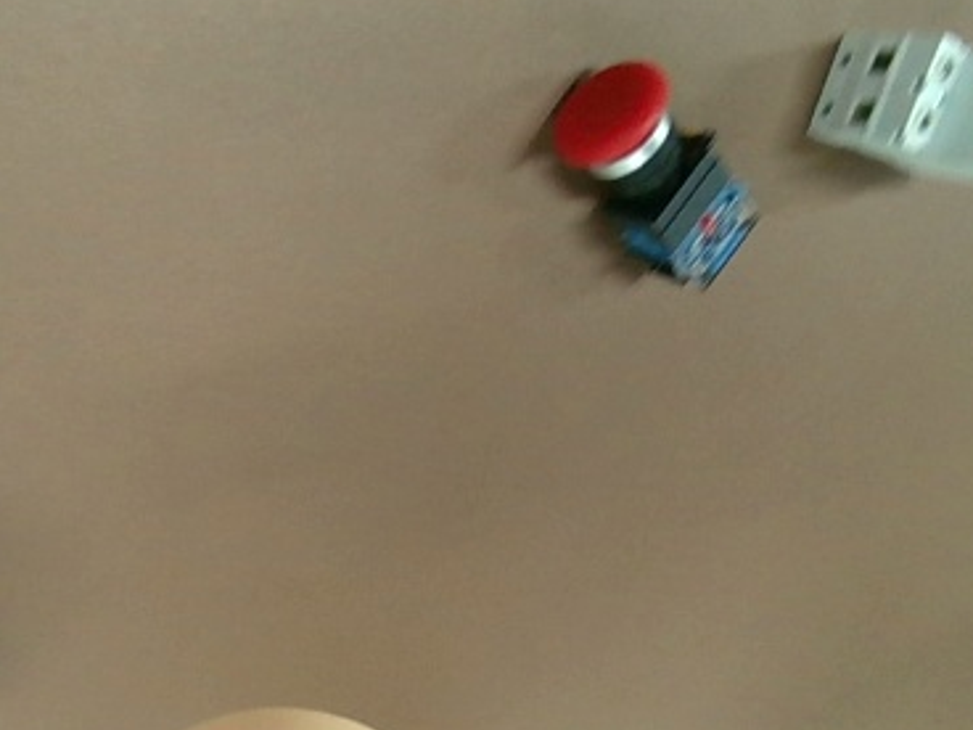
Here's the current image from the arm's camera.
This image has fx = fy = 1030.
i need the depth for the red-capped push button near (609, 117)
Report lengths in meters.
Around 0.320 m.
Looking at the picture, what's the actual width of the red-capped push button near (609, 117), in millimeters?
My estimate is 38 mm.
